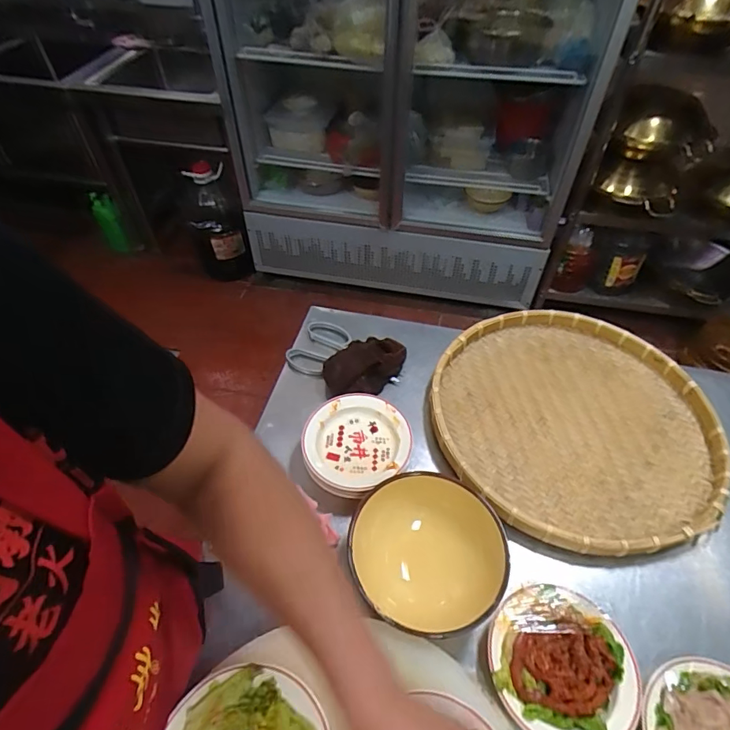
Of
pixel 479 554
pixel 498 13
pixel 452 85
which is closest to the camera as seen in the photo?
pixel 479 554

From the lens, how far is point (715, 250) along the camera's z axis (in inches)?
65.54

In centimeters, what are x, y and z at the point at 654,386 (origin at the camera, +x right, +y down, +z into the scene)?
(47.9, 3.5, 76.0)

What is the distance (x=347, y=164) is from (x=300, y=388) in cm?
80.6

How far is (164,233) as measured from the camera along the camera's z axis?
1602 millimetres

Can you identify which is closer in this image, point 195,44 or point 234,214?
point 195,44

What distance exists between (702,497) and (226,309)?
1.60 meters

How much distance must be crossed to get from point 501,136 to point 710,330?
1018 mm

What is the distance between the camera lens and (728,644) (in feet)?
1.75

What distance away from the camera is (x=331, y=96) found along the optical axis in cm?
134.6

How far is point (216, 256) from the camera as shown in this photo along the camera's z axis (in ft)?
5.58

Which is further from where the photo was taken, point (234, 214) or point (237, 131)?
point (234, 214)

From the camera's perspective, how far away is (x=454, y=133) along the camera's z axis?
1.61 meters

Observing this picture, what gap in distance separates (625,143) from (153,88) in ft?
4.20

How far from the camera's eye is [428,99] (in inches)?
57.37

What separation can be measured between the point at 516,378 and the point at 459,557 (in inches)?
14.02

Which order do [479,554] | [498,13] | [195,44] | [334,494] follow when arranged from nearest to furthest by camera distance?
[479,554] → [334,494] → [195,44] → [498,13]

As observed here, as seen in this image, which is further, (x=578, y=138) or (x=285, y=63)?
(x=578, y=138)

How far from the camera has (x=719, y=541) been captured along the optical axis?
1.978 feet

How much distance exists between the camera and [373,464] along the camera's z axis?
0.64 meters

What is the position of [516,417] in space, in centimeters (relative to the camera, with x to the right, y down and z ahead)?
(24.2, 8.5, 73.5)

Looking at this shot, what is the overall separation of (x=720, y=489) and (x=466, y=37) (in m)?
1.36

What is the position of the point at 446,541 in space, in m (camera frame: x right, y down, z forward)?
(0.098, 0.212, 0.551)
